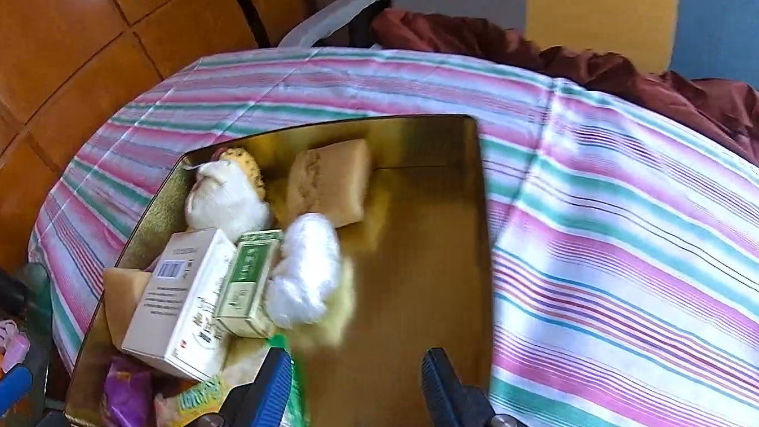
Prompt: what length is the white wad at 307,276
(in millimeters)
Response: Approx. 75 millimeters.

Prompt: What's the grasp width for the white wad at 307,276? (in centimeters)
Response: Approx. 3.9 centimeters.

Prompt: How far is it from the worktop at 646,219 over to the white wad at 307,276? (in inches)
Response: Approx. 10.1 inches.

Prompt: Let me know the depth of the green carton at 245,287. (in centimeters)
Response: Approx. 21.1 centimeters.

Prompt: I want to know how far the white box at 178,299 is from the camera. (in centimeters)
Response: Approx. 19.3 centimeters.

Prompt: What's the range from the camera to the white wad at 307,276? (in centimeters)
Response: Approx. 20.1 centimeters.

